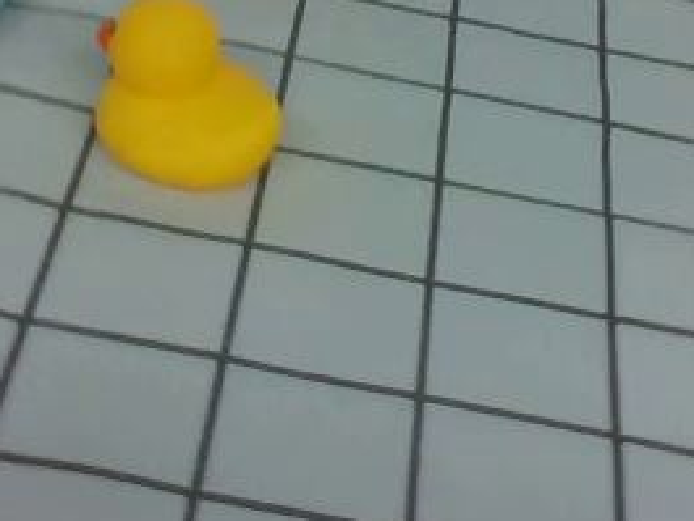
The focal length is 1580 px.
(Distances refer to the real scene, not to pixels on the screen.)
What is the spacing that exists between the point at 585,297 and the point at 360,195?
66 mm

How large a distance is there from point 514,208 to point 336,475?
10.7 cm

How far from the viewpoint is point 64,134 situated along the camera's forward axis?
429 mm

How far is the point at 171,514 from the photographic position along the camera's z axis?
352 millimetres

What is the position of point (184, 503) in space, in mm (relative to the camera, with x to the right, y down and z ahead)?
(-36, 54, 355)

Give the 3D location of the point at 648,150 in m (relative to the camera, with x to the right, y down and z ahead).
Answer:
(0.088, -0.032, 0.466)

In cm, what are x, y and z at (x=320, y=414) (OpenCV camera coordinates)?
(-0.6, 3.6, 37.8)

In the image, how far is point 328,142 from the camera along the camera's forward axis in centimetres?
44.4

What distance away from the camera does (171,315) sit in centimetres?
39.1

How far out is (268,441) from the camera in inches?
14.56

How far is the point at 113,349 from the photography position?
381mm

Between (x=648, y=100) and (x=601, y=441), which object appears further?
(x=648, y=100)

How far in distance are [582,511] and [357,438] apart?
2.13 inches

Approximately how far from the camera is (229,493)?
0.358 metres

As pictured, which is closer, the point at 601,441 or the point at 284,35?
the point at 601,441

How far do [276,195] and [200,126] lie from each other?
29 millimetres

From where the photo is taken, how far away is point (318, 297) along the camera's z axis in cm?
40.3

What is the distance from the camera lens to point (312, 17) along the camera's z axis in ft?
1.582

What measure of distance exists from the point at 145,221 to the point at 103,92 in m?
0.038

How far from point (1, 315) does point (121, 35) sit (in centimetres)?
7.9
